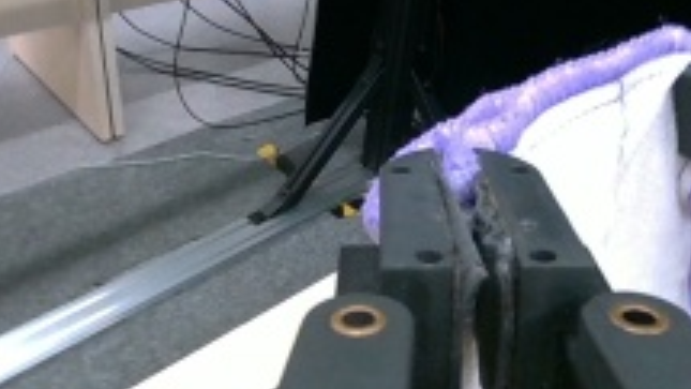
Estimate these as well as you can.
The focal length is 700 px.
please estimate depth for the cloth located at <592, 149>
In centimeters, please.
12.9 cm
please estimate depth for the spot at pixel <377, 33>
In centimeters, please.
145.8 cm
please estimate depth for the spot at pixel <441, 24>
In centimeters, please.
142.7 cm
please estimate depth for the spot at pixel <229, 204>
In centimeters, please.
157.6 cm
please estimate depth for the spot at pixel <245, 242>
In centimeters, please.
145.9 cm
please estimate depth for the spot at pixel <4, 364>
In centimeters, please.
118.7 cm
